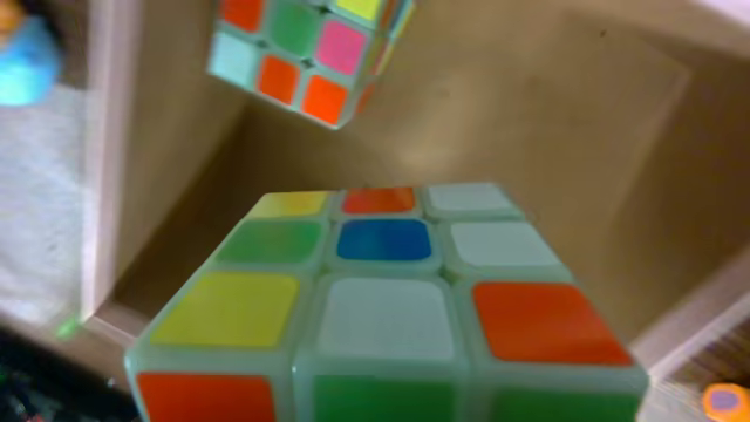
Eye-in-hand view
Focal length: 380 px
Can you tell if your hand is to the right of the orange toy at (724, 396)?
Answer: No
Seen from the wrist camera, is moving the cube at (302, 52) toward the orange toy at (724, 396) a move to the right or to the left?
Answer: Right
Which vertical direction in the frame gets the cube at (302, 52) over to the orange toy at (724, 396)?
Answer: Down
Which way does the orange toy at (724, 396) need to move relative to the camera to reach the cube at (302, 52), farther or closer?
Answer: Closer
